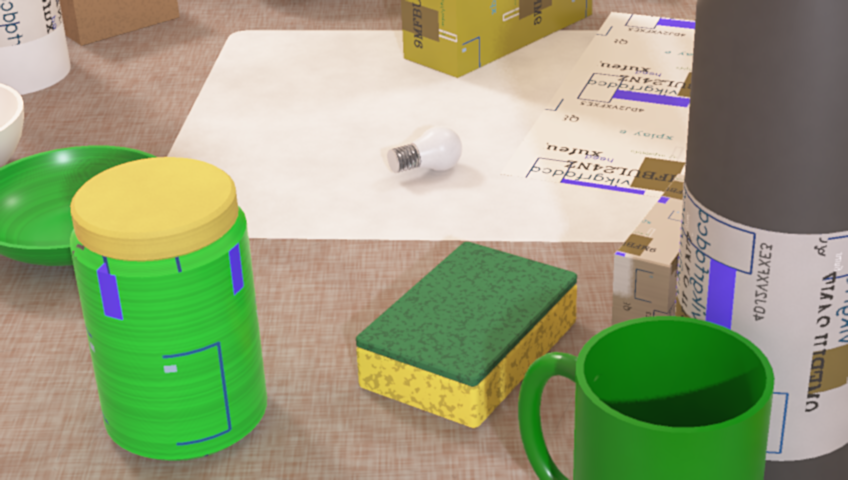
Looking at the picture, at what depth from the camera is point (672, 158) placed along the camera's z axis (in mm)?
942

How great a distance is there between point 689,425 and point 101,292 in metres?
0.27

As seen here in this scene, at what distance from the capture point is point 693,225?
0.59 metres

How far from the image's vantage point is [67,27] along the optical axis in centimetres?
115.5

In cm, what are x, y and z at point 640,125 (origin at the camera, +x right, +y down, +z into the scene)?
(15.2, -8.0, 98.6)

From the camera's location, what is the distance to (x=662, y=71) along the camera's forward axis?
1063 millimetres

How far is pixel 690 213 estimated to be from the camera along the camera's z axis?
1.933 ft

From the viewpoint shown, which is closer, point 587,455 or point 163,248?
point 587,455

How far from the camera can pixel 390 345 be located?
712mm

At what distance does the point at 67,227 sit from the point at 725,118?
1.577 feet

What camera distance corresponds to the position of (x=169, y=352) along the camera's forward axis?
64.9 cm

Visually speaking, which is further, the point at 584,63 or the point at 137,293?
the point at 584,63

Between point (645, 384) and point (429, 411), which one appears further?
point (429, 411)

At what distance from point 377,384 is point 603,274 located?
17.1cm

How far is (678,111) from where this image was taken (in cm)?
100.3

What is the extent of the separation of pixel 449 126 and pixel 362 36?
18.3cm

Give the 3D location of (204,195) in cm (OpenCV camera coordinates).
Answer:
(-10.2, -2.1, 64.9)
